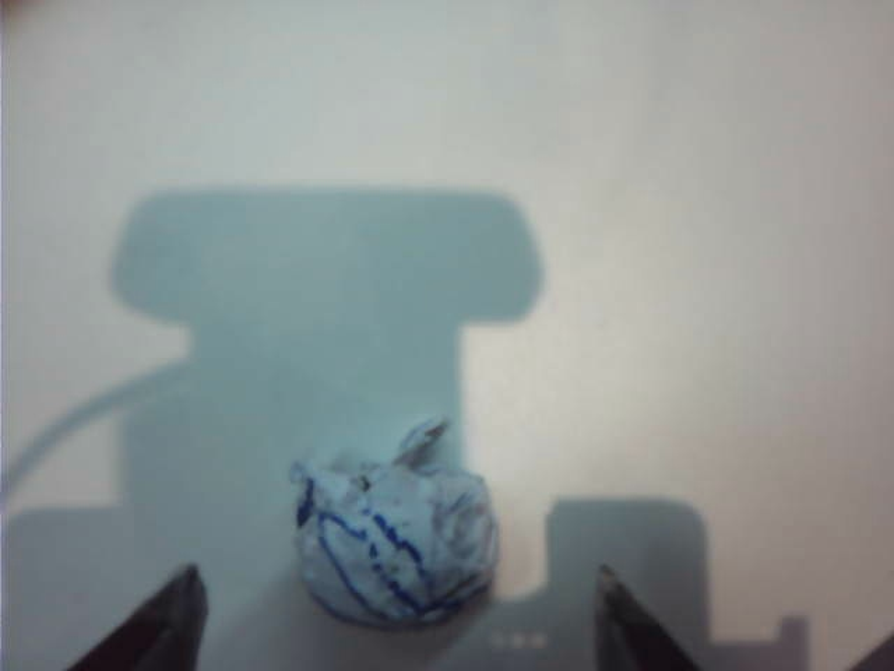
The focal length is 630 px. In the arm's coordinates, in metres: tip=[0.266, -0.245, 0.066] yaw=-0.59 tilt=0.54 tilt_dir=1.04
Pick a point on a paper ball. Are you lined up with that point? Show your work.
Paper ball: pixel (394, 543)
Going straight down, the gripper lands at: (403, 573)
Offset right in the image ~ -0.001 m
Offset up in the image ~ 0.005 m
Image right, in the arm's axes = (cos(yaw), sin(yaw)) = (cos(-0.59), sin(-0.59)) = (0.831, -0.556)
Image up, in the arm's axes = (-sin(yaw), cos(yaw)) = (0.556, 0.831)
Move = offset right * image right + offset up * image up = -0.001 * (0.831, -0.556) + 0.005 * (0.556, 0.831) = (0.002, 0.005) m
Target = tip + move = (0.266, -0.245) + (0.002, 0.005) = (0.268, -0.240) m
Distance to move = sqrt(0.002**2 + 0.005**2) = 0.005 m
Lined up (within 0.02 m)? 0.005 < 0.02, so yes
